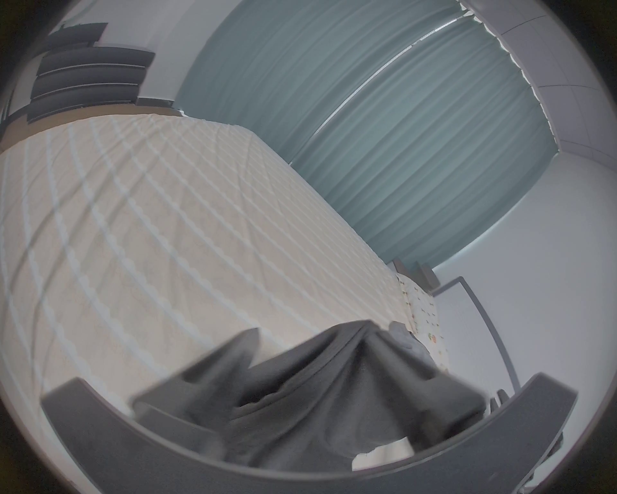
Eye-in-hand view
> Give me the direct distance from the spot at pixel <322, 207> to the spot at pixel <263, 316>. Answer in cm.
about 79.2cm
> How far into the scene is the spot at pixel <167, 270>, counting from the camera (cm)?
about 22.7cm
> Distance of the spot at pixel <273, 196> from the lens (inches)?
about 25.1in
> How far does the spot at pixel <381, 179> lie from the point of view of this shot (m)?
about 1.247m
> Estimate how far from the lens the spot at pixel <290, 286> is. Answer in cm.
about 41.0cm
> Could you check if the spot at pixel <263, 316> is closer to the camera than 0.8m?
yes
